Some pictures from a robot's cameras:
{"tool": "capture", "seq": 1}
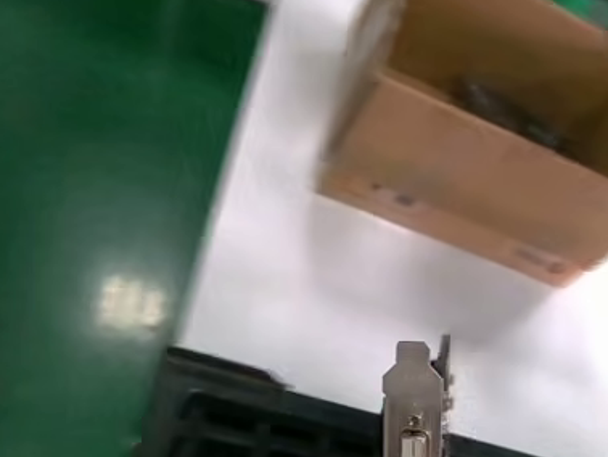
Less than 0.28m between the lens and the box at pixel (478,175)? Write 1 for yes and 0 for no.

0

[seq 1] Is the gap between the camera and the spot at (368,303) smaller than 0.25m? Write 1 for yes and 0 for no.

0

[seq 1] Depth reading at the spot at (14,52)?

1.52m

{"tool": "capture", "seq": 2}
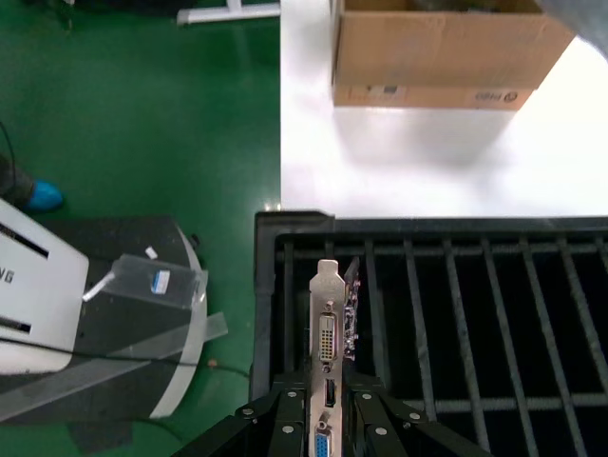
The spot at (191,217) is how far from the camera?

1.30m

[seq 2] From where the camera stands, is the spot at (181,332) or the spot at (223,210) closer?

The spot at (181,332)

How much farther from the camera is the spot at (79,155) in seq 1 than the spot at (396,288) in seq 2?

1.02m

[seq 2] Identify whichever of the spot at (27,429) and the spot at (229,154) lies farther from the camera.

The spot at (229,154)

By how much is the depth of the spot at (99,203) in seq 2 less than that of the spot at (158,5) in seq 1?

0.45m

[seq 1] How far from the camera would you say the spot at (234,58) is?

1.77m

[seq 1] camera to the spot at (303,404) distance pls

0.36m

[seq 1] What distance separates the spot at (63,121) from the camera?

1.47m

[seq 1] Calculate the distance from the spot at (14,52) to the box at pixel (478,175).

1.28m

